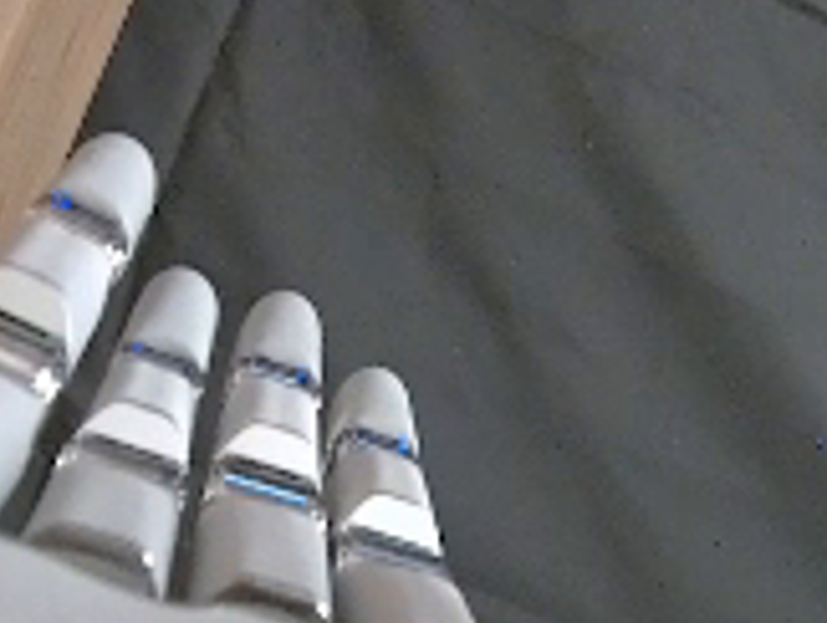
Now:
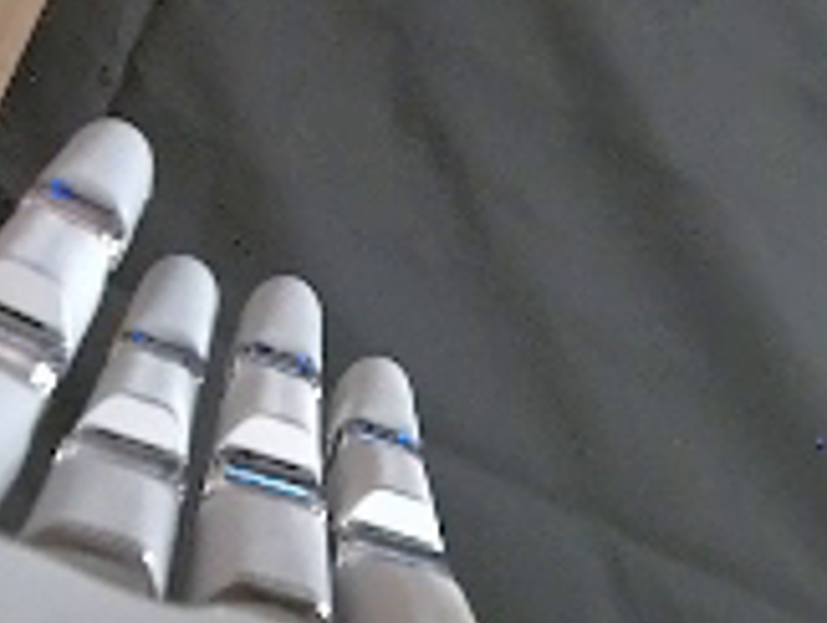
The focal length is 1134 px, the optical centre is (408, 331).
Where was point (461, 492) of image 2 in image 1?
out of view
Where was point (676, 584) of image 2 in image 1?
out of view
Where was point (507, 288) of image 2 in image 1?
[557, 422]
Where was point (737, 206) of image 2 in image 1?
[792, 322]
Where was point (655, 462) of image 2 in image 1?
[724, 598]
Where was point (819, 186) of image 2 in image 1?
out of view
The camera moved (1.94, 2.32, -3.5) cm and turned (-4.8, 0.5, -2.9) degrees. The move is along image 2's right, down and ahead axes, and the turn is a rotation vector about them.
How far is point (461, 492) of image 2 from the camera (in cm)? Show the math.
Match in image 1: out of view, so can't triangulate
Estimated depth ~ 70.7 cm
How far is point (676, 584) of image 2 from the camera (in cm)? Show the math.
Match in image 1: out of view, so can't triangulate
Estimated depth ~ 73.8 cm
